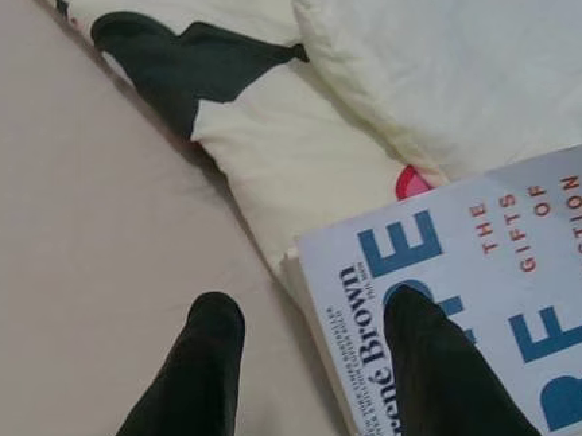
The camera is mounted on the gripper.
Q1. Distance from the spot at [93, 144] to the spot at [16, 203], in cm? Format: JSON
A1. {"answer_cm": 6.6}

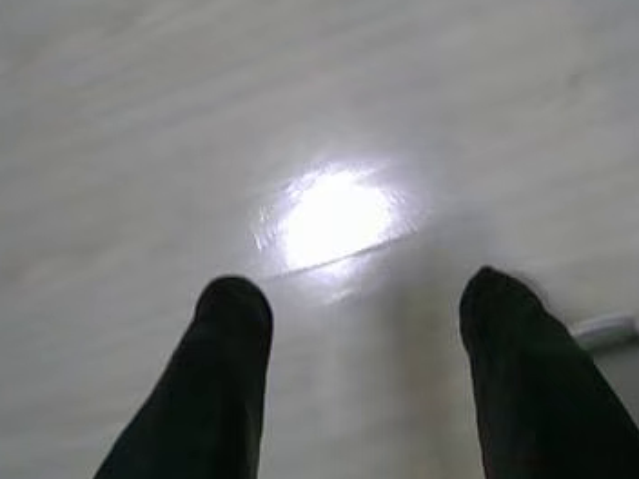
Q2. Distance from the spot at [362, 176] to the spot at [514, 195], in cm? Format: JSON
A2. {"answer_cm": 13.0}

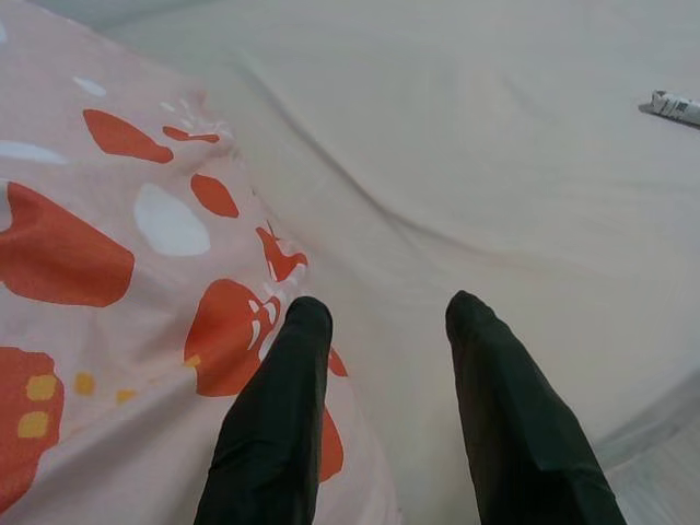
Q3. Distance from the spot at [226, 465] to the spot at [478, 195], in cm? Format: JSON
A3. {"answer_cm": 44.2}

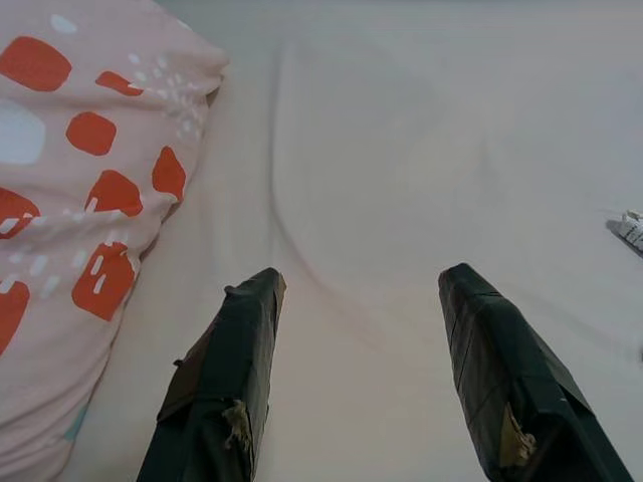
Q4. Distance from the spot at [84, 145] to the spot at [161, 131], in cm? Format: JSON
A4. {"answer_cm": 9.4}

